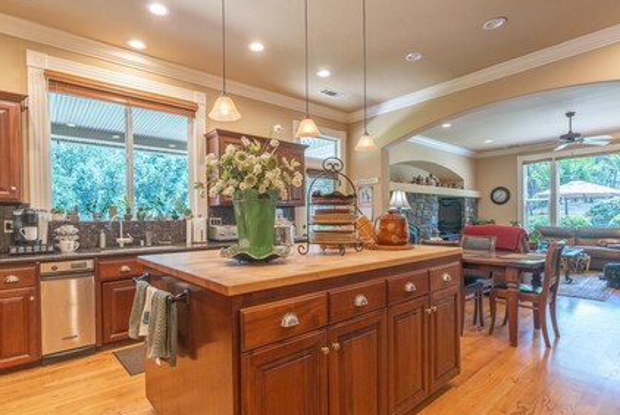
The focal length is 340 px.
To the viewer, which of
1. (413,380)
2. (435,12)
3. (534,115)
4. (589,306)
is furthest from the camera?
(534,115)

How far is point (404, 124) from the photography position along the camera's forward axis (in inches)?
203

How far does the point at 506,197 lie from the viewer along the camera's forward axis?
9.36 metres

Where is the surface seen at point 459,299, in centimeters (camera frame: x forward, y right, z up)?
(249, 106, -66)

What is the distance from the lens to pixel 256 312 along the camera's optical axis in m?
1.27

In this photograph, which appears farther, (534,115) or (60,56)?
(534,115)

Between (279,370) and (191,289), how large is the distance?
20.5 inches

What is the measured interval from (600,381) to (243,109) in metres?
4.51

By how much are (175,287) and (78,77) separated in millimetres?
2915

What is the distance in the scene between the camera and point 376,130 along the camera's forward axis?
5573mm

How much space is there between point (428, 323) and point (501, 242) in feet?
10.9

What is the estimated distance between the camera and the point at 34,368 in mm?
2654

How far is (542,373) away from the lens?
269 cm

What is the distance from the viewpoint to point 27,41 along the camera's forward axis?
310 centimetres

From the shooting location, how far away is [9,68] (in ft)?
9.87

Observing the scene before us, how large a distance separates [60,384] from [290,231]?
290 cm

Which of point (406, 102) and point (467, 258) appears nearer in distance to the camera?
point (467, 258)

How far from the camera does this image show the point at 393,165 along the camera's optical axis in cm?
776

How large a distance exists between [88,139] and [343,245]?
313 centimetres

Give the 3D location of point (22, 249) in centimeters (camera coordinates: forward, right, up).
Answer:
(282, -246, -36)

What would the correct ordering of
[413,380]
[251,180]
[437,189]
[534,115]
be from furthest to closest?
1. [437,189]
2. [534,115]
3. [413,380]
4. [251,180]

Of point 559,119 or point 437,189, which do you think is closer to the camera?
point 559,119

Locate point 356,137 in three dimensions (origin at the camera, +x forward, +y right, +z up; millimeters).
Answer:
(5944, 771, 1185)
